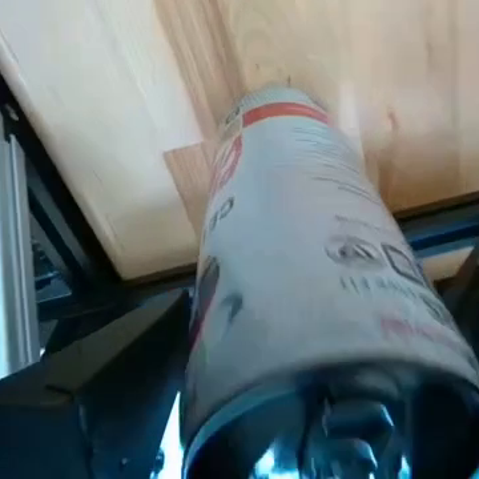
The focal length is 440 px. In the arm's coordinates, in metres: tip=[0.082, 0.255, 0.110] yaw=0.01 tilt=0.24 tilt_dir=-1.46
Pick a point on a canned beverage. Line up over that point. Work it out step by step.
Canned beverage: pixel (335, 390)
Going straight down, the gripper lands at: (310, 139)
Error right in the picture ≈ -0.005 m (measured parallel to the ground, though from here the point appears right of the landing spot)
Error up in the picture ≈ 0.022 m (measured parallel to the ground, though from here the point appears below the landing spot)
Picture right, in the arm's axes = (cos(yaw), sin(yaw)) = (cos(0.01), sin(0.01)) = (1.000, 0.010)
Picture up, in the arm's axes = (-sin(yaw), cos(yaw)) = (-0.010, 1.000)
Move = error right · picture right + error up · picture up = -0.005 · (1.000, 0.010) + 0.022 · (-0.010, 1.000) = (-0.005, 0.022) m
Goal = tip + move = (0.082, 0.255) + (-0.005, 0.022) = (0.077, 0.277) m
Length of the move = √((-0.005)² + 0.022²) = 0.023 m
Lined up before the move (within 0.02 m)? 0.023 ≥ 0.02, so no
